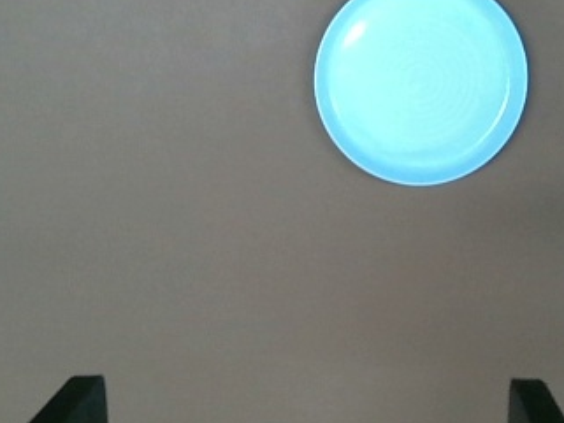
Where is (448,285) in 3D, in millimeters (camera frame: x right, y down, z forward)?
(158, 69, 637)

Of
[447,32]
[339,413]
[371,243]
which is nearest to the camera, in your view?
[447,32]

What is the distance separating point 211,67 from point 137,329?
0.900 feet

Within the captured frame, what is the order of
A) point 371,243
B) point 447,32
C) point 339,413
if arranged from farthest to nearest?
point 339,413 → point 371,243 → point 447,32

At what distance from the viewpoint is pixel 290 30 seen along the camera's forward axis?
0.610m

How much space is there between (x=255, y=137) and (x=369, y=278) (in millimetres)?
171

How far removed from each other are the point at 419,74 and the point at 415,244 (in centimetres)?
15.9

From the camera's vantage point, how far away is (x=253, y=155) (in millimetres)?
644

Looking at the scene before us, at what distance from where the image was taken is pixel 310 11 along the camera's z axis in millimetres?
602

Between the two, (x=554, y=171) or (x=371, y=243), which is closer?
(x=554, y=171)

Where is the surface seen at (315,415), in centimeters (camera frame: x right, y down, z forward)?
(3.5, 20.2, 69.6)

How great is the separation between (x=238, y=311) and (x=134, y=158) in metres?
0.179

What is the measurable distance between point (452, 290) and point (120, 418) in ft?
1.211

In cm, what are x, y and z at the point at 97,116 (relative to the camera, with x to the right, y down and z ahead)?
(-17.5, -9.2, 66.6)

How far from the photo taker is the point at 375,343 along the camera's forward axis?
66.5 cm

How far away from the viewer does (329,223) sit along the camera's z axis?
64.6 cm

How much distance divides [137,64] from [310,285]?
0.871ft

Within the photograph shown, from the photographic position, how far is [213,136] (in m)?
0.648

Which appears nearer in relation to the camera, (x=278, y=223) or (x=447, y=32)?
(x=447, y=32)

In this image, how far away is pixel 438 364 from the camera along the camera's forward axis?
65.7 centimetres

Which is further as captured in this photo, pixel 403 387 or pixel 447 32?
pixel 403 387

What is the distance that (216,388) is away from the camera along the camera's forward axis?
710mm

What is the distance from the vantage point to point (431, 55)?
1.916ft
